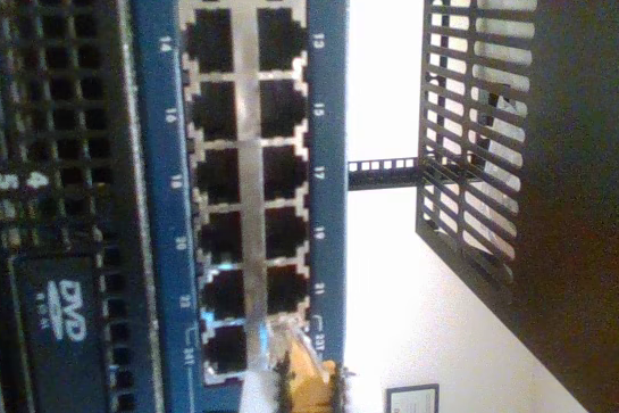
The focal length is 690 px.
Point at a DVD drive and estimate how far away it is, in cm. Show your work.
Location: (61, 354)
Opposite edges: (33, 386), (104, 378)
Size in pixels = √((104 - 33)² + (386 - 378)²) = 71 px
Real size ≈ 1.4 cm
Distance from the camera = focal length × real size / size in pixels = 690 × 1.4 / 71 = 13.6 cm
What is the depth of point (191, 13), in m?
0.138
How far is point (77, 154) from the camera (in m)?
0.133
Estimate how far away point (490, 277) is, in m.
0.460
